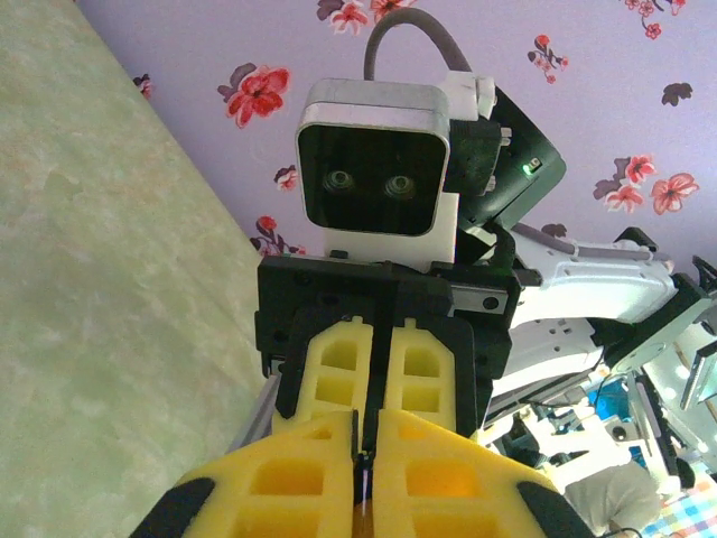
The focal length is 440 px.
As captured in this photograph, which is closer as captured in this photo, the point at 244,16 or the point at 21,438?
the point at 21,438

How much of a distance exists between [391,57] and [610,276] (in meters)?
0.483

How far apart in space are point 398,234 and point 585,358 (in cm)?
31.5

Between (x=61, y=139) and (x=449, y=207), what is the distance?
0.447m

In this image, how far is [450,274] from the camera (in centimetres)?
16.9

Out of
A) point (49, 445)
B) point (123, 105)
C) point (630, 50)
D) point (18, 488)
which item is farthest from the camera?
point (630, 50)

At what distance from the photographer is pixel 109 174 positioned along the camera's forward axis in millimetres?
475

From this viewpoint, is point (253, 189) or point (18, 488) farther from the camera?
point (253, 189)

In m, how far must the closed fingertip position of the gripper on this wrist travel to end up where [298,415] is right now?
0.032

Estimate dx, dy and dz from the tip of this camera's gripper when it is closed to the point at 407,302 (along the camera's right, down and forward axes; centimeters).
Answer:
(1.5, -1.9, 5.1)

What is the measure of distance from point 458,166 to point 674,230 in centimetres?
73.3

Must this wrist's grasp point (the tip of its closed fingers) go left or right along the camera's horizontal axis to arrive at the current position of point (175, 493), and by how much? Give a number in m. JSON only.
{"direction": "left", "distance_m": 0.026}

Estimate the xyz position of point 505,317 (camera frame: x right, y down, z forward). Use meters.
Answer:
(0.058, 0.019, 0.172)

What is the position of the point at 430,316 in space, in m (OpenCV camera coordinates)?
(0.023, 0.015, 0.142)

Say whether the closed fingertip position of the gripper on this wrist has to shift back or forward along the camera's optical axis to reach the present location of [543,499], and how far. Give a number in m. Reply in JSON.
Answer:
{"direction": "back", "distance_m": 0.038}

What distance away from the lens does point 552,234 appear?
2.334ft

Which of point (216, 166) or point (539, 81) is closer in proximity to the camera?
point (539, 81)

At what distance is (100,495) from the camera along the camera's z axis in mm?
278

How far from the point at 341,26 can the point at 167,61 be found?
0.919 ft

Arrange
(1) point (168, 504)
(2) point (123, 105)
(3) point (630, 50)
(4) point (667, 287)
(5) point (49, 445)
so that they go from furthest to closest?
(3) point (630, 50), (2) point (123, 105), (4) point (667, 287), (5) point (49, 445), (1) point (168, 504)

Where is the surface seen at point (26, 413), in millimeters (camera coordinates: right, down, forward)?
(-205, 89, 268)

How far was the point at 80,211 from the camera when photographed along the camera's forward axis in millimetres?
404

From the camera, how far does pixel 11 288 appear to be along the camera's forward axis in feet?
0.999

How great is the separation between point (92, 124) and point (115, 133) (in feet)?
0.108

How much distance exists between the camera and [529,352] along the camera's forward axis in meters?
0.382

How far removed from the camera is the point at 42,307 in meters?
0.317

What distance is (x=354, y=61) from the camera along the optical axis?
2.192ft
